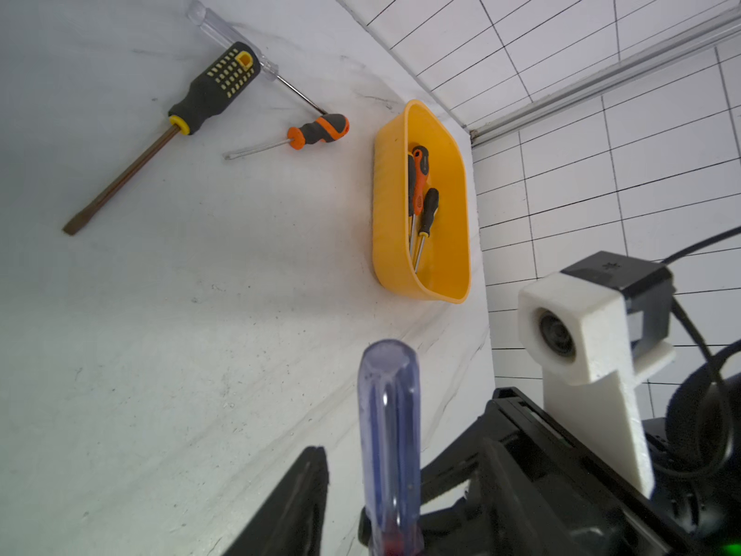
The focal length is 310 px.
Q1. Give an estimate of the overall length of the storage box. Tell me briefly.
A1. I'd put the storage box at 24.5 cm.

